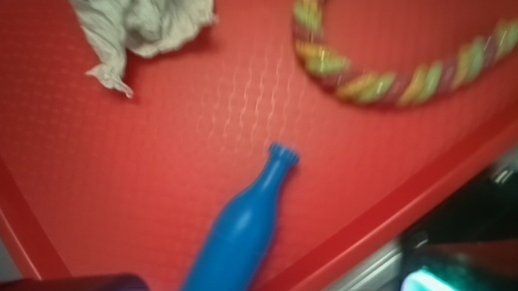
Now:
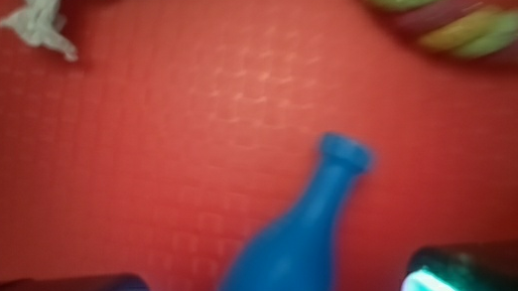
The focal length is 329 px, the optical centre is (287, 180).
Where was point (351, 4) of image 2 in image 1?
[296, 70]
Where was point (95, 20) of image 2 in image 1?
[143, 73]
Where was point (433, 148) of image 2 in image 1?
[342, 155]
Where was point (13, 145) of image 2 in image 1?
[86, 146]
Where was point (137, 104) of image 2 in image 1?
[167, 125]
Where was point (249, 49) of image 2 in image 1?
[235, 95]
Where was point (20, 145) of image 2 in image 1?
[91, 146]
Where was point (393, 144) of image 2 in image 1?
[318, 152]
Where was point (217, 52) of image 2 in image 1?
[216, 96]
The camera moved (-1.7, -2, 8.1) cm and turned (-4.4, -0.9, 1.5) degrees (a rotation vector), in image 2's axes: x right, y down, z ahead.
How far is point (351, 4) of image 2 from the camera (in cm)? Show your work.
In image 1: (296, 70)
Lens distortion: small
With the camera's turn undone = (296, 70) rotated by (4.4, 0.9, -1.5) degrees = (298, 41)
Shift in x = 298 - 351 = -53 px
Pixels from centre = 298 - 287 = 11 px
Depth = (focal length · move right - pixels from centre · move ahead) / shift = (329 · (-1.7) - 11 · 8.1) / (-53) = (-559.3 - 89.1) / (-53) = -648.4 / (-53) = 12.2 cm
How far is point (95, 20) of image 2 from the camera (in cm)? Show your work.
In image 1: (143, 73)
Lens distortion: too large to triangulate
Depth by eye ≈ 11.8 cm
